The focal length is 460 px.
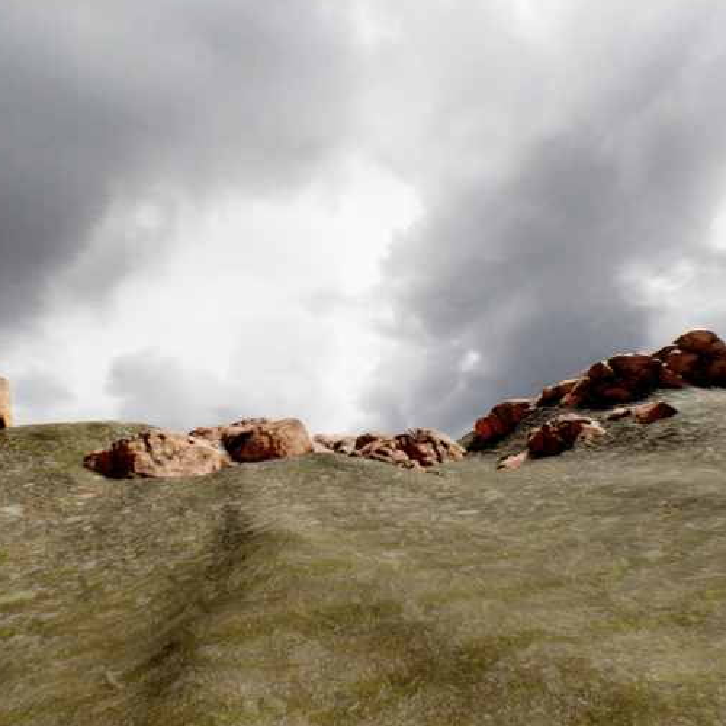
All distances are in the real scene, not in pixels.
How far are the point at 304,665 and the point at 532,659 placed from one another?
5532 mm

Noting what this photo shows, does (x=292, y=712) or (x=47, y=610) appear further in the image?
(x=47, y=610)

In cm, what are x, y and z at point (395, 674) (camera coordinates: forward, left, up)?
(1130, -78, -754)

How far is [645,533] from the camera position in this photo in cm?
1833

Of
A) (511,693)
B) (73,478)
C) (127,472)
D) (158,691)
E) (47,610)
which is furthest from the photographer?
(127,472)

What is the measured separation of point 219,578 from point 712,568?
16767 millimetres

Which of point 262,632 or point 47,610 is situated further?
point 47,610

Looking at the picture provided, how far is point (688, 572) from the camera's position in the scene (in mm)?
14547

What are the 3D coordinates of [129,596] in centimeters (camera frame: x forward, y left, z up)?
(1914, 963, -966)

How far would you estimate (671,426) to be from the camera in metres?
34.9

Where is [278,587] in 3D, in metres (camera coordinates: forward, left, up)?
(15.83, 2.90, -7.66)

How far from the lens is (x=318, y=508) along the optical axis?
27964 mm

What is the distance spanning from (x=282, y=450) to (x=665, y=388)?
39.4m

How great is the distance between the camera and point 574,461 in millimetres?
36744

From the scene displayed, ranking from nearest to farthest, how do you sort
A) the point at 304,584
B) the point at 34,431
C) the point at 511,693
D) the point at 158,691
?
the point at 511,693 < the point at 158,691 < the point at 304,584 < the point at 34,431

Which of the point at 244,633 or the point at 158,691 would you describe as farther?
the point at 244,633

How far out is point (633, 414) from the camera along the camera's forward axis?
39040 millimetres

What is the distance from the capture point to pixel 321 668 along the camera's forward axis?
11.7m

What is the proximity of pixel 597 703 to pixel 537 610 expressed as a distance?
4390 mm

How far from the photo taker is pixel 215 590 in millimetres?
17015

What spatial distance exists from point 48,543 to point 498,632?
2855cm

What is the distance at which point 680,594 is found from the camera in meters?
13.3

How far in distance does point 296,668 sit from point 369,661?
6.03ft
